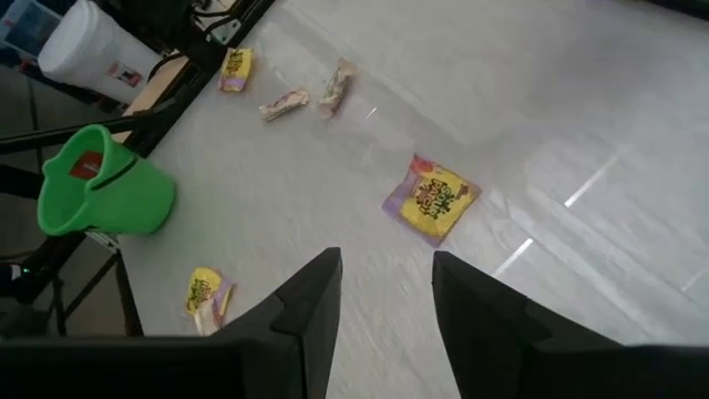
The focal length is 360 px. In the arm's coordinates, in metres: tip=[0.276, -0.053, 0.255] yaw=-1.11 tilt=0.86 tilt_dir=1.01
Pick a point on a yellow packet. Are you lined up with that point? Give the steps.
Yellow packet: pixel (431, 200)
Spot straight below the gripper: (518, 307)
Offset right in the picture: about -0.069 m
Offset up in the picture: about 0.110 m
Picture right, in the arm's axes = (cos(yaw), sin(yaw)) = (cos(-1.11), sin(-1.11)) = (0.445, -0.896)
Picture up, in the arm's axes = (-sin(yaw), cos(yaw)) = (0.896, 0.445)
Move = offset right * picture right + offset up * picture up = -0.069 * (0.445, -0.896) + 0.110 * (0.896, 0.445) = (0.068, 0.111) m
Goal = tip + move = (0.276, -0.053) + (0.068, 0.111) = (0.344, 0.058) m
Length of the move = sqrt(0.068^2 + 0.111^2) = 0.130 m
Lined up (within 0.02 m)? 0.130 >= 0.02, so no
